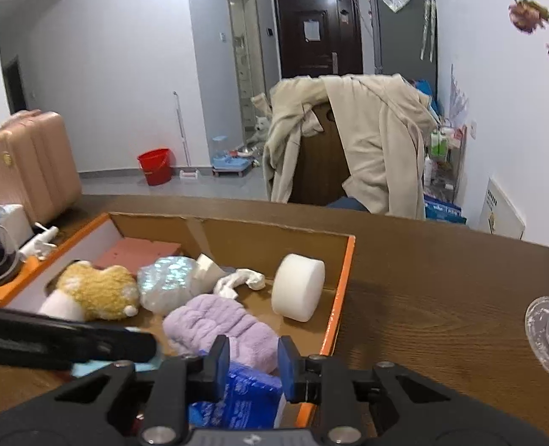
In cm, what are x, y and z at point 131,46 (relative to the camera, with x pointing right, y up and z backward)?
(-130.7, 174.8, -244.1)

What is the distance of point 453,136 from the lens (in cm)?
155.8

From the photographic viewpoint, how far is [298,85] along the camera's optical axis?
0.95 meters

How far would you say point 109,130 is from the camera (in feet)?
9.78

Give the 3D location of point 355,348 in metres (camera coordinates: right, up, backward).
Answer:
(0.075, -0.112, -0.263)

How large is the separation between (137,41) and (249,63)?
1.57 metres

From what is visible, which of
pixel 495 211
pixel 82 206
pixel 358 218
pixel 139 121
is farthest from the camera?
pixel 139 121

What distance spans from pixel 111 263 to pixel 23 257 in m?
0.25

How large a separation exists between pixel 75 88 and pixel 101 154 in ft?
2.93

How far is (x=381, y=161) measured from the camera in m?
0.89

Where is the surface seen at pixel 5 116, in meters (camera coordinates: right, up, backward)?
(-2.280, 1.051, -1.869)

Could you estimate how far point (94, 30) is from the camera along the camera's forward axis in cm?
241.8

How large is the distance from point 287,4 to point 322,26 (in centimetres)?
60.1

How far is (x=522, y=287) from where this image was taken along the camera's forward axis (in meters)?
0.31

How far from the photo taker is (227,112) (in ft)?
10.15

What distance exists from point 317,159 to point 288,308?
783 millimetres

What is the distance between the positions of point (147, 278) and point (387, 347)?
0.784ft

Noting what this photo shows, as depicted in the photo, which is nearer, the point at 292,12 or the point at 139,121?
the point at 139,121

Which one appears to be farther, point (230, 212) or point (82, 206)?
point (82, 206)

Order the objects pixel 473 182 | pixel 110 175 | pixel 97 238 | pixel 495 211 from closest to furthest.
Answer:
pixel 97 238 → pixel 495 211 → pixel 473 182 → pixel 110 175

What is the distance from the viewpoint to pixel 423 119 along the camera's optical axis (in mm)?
808

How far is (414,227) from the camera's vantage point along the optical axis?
449 millimetres

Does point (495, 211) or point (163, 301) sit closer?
point (163, 301)
